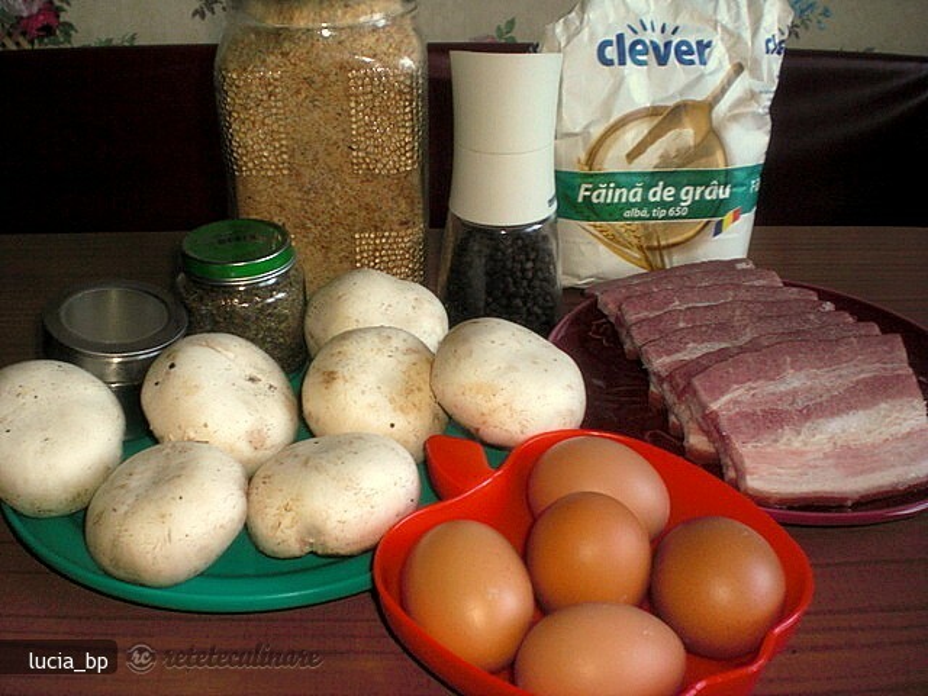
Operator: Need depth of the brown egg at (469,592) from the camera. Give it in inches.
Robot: Roughly 18.9in.
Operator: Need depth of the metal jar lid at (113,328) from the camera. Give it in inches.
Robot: Roughly 24.1in.
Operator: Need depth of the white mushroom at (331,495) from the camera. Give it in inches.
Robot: Roughly 20.7in.
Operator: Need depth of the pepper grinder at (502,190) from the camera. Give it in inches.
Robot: Roughly 25.3in.
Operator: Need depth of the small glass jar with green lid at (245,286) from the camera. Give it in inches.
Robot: Roughly 24.1in.
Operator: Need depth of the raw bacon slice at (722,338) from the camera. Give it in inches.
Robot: Roughly 26.2in.
